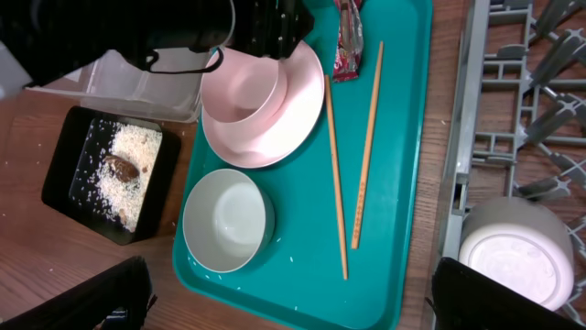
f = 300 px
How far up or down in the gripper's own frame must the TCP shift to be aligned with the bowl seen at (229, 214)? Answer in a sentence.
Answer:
Move the gripper 155 millimetres down.
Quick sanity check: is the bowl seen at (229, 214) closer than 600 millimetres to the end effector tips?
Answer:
Yep
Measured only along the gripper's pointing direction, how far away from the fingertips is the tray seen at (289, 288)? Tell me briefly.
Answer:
Around 185 millimetres to go.
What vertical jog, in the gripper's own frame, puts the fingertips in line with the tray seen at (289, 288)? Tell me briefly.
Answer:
Approximately 207 millimetres down.
